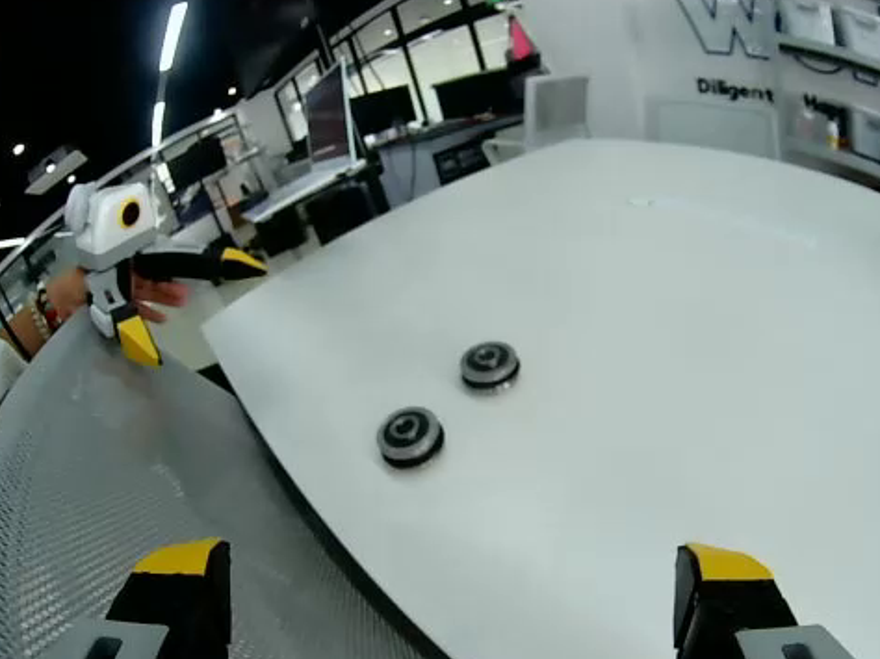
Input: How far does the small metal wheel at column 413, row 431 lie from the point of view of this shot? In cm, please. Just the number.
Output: 24.6
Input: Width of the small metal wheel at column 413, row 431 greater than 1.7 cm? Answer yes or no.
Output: yes
